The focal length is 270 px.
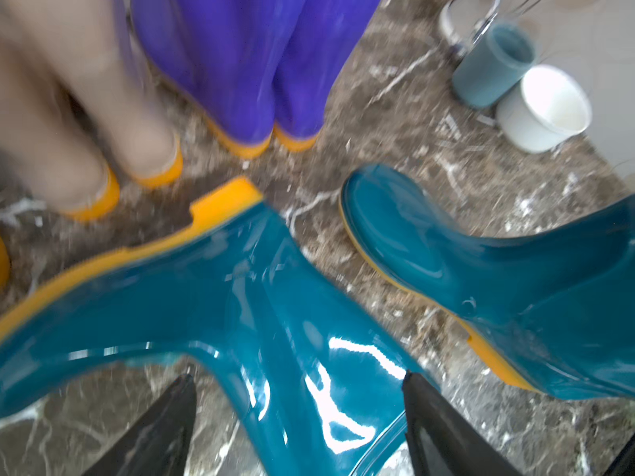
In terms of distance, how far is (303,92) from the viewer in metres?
0.25

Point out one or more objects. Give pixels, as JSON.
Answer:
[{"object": "leaning teal boot", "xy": [539, 279]}]

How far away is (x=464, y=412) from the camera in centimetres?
29.1

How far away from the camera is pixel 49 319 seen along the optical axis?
151mm

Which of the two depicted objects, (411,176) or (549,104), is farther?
(549,104)

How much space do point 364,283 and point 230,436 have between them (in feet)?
0.62

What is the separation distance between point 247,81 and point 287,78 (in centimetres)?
3.8

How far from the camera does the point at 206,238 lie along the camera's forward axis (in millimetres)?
214

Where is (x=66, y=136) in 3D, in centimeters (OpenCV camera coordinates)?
(-18.6, -7.1, 18.3)

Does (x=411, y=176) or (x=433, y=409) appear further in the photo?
(x=411, y=176)

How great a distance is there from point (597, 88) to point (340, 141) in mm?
502

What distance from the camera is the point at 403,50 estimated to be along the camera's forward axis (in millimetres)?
434

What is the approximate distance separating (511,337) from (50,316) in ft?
0.99

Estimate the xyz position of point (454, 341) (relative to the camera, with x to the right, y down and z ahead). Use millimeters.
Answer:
(152, 109, 311)

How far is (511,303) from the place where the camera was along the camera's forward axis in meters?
0.19

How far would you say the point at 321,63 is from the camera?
0.22 meters

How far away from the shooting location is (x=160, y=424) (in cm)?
6.8

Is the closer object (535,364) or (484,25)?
(535,364)
